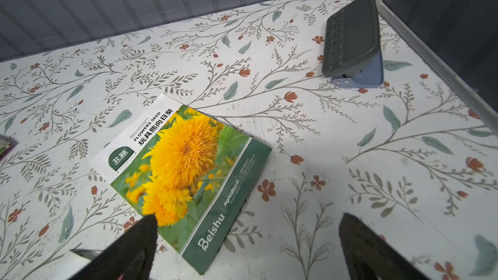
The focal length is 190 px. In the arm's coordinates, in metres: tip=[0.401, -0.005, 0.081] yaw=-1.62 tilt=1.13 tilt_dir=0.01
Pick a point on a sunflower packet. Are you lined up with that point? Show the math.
Sunflower packet: at (188, 175)
Going straight down, the gripper lands at: (263, 244)
Gap right in the image ~ -0.074 m
Gap up in the image ~ 0.055 m
Image right, in the arm's axes = (cos(yaw), sin(yaw)) = (cos(-1.62), sin(-1.62)) = (-0.049, -0.999)
Image up, in the arm's axes = (-sin(yaw), cos(yaw)) = (0.999, -0.049)
Move = gap right * image right + gap up * image up = -0.074 * (-0.049, -0.999) + 0.055 * (0.999, -0.049) = (0.059, 0.071) m
New position = tip + move = (0.401, -0.005) + (0.059, 0.071) = (0.460, 0.066) m
Length of the move = sqrt(0.059**2 + 0.071**2) = 0.092 m
Lined up (within 0.02 m)? 0.092 >= 0.02, so no
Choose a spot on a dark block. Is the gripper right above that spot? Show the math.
Dark block: at (351, 38)
Going straight down, the gripper lands at: (263, 244)
Gap right in the image ~ 0.114 m
Gap up in the image ~ 0.188 m
Image right, in the arm's axes = (cos(yaw), sin(yaw)) = (cos(-1.62), sin(-1.62)) = (-0.049, -0.999)
Image up, in the arm's axes = (-sin(yaw), cos(yaw)) = (0.999, -0.049)
Move = gap right * image right + gap up * image up = 0.114 * (-0.049, -0.999) + 0.188 * (0.999, -0.049) = (0.182, -0.123) m
New position = tip + move = (0.401, -0.005) + (0.182, -0.123) = (0.583, -0.128) m
Length of the move = sqrt(0.182**2 + (-0.123)**2) = 0.220 m
Lined up (within 0.02 m)? 0.220 >= 0.02, so no
